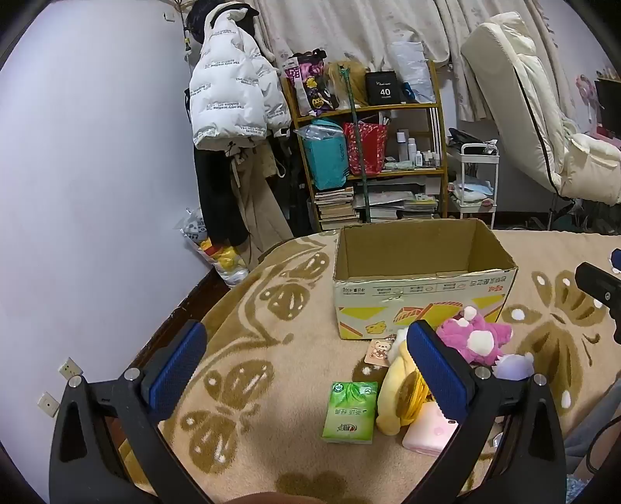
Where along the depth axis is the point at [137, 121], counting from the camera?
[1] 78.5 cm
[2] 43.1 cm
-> 1
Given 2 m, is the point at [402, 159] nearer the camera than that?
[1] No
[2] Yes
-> 2
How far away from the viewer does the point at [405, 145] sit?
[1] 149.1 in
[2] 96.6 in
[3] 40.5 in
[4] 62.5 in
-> 3
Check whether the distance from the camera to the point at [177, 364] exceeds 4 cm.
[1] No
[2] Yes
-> 2
